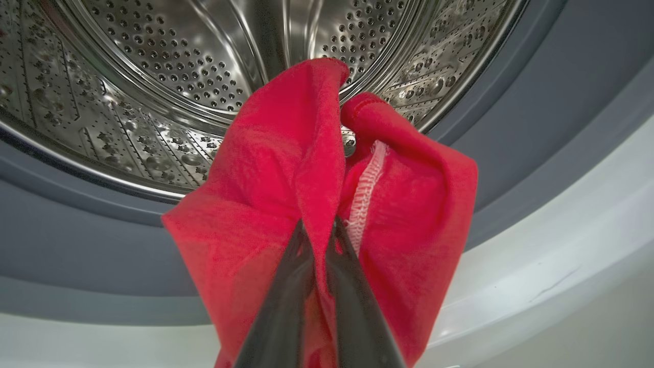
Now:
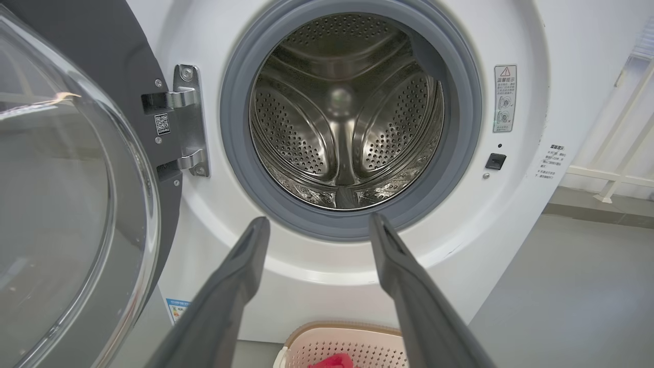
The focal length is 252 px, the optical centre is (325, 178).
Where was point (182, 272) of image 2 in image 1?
out of view
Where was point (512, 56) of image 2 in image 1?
out of view
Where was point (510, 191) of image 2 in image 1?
out of view
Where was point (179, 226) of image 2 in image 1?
out of view
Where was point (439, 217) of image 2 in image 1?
[545, 214]
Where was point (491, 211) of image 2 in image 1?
out of view
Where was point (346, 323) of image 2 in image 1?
out of view
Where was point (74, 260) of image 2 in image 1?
out of view
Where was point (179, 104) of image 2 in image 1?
out of view
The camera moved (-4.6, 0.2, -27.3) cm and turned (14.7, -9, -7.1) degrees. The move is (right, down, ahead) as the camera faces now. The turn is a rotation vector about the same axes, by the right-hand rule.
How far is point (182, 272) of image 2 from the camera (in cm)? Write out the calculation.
Match in image 1: out of view, so can't triangulate
Depth ≈ 39.4 cm
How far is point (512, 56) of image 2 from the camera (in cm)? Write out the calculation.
Match in image 1: out of view, so can't triangulate
Depth ≈ 26.2 cm
